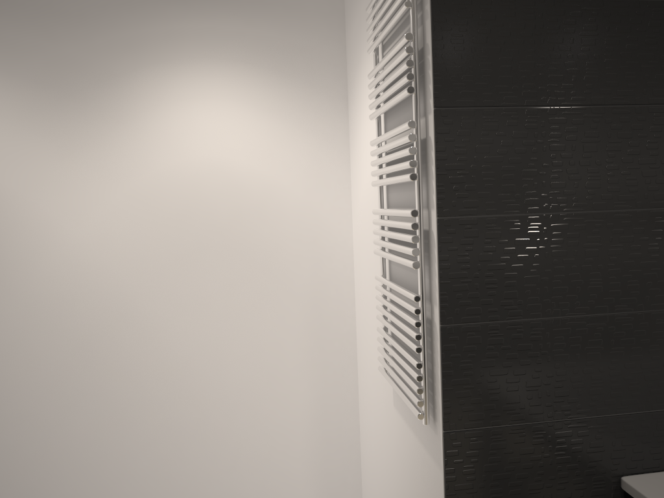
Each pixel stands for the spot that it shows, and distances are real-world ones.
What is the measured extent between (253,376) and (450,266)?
1.43 metres

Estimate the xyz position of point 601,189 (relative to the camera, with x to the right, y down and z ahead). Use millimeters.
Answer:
(721, -108, 1538)

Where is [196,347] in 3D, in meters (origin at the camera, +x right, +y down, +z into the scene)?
(-0.61, 0.53, 2.57)

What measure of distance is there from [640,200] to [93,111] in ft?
6.95

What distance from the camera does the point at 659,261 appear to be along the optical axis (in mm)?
1572

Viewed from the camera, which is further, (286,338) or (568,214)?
(286,338)

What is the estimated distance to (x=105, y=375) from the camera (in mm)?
2520

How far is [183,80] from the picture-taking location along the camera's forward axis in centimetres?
252

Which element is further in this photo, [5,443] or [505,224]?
[5,443]

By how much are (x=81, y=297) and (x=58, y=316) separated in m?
0.12

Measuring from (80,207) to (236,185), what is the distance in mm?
669

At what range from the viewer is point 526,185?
1.51m

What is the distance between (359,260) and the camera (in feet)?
8.29

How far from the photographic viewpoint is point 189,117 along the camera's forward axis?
2527 mm

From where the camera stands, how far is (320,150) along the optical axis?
8.59ft

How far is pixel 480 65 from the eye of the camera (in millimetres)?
1475

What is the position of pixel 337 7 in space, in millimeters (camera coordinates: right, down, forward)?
(25, -1009, 2604)

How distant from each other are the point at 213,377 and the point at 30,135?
51.5 inches

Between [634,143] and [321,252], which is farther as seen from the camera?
[321,252]

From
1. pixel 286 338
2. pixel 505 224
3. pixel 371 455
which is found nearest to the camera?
pixel 505 224

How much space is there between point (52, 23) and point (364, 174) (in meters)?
1.47

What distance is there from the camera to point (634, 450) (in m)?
1.59

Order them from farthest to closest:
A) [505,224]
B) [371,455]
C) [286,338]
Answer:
[286,338] → [371,455] → [505,224]
